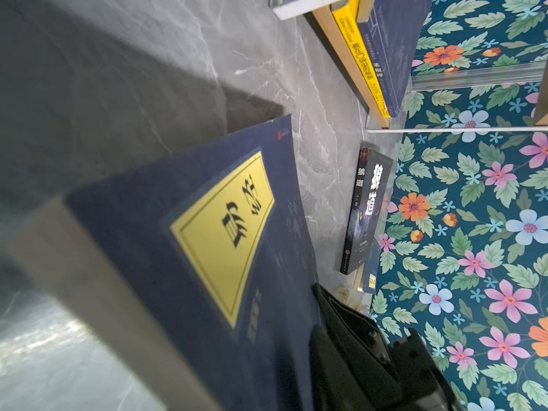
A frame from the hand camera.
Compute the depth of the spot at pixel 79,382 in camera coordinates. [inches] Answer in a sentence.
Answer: In this image, the depth of the spot at pixel 79,382 is roughly 4.1 inches.
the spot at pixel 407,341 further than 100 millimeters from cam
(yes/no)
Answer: yes
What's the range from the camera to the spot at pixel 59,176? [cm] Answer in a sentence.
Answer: The estimated depth of the spot at pixel 59,176 from the camera is 8.7 centimeters.
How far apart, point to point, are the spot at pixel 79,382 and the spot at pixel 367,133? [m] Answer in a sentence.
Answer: The spot at pixel 79,382 and the spot at pixel 367,133 sit about 0.448 meters from each other.
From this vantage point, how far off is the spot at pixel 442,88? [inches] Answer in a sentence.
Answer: The spot at pixel 442,88 is at a depth of 28.3 inches.
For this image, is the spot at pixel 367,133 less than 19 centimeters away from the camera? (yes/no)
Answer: no
